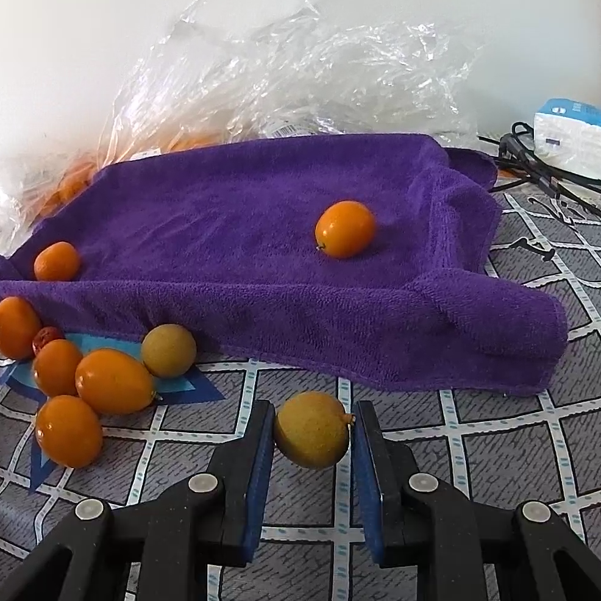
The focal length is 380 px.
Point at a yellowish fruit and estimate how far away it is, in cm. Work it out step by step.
Position in the image: (313, 429)
Edges: (306, 467), (316, 391)
Span in the image = √((316 − 306)² + (467 − 391)²) = 77 px
Physical span ≈ 2.3 cm
Depth = focal length × physical span / span in the image = 380 × 2.3 / 77 = 11.4 cm
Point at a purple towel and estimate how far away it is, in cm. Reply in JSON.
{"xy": [245, 219], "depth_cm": 26.8}
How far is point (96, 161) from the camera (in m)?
0.415
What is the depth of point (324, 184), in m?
0.295
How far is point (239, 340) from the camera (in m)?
0.171
